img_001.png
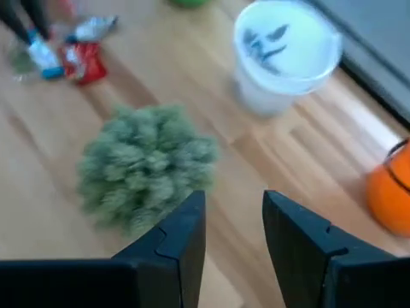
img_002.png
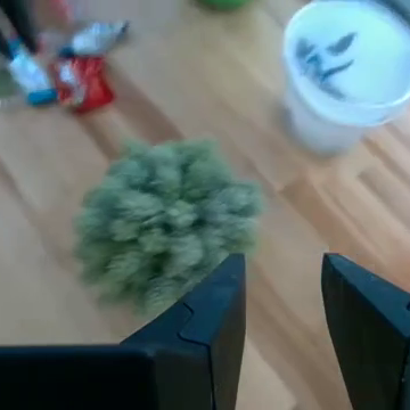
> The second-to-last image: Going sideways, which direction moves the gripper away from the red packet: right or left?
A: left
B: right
B
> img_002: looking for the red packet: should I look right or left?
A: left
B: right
A
